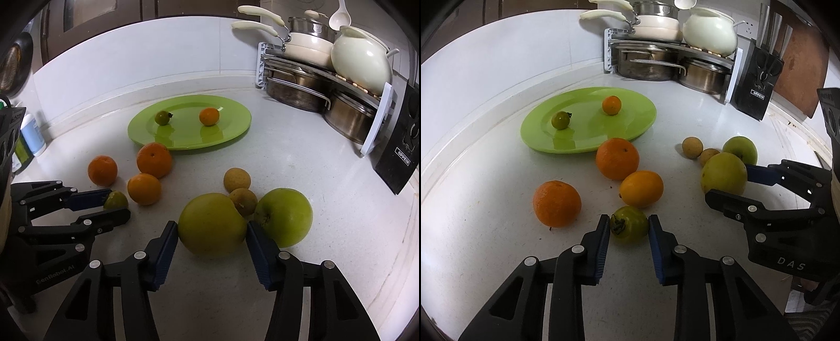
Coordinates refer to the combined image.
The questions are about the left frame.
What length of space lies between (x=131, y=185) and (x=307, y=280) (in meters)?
0.160

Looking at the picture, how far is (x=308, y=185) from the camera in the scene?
0.578 feet

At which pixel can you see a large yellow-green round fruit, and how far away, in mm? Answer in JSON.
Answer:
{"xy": [213, 224], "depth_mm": 97}

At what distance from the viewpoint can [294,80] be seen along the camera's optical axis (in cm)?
30.3

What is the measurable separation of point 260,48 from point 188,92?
263 mm

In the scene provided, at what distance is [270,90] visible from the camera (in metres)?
0.389

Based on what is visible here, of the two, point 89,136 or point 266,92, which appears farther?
point 266,92

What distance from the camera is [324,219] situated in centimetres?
14.2

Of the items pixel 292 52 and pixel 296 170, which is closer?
pixel 296 170

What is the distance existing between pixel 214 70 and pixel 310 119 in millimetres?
307

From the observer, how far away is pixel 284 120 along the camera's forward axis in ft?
0.964

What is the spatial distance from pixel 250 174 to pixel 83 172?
25.2cm

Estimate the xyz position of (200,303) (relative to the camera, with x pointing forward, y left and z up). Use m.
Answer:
(0.097, 0.009, -0.094)

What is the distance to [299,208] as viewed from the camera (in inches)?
3.99

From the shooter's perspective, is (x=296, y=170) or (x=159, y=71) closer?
(x=296, y=170)

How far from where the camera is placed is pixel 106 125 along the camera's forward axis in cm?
31.1

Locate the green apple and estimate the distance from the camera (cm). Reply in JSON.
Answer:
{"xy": [284, 217], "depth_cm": 10.2}

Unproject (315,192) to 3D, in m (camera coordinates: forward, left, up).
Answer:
(0.167, -0.126, -0.015)

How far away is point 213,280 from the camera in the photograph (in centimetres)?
11.1
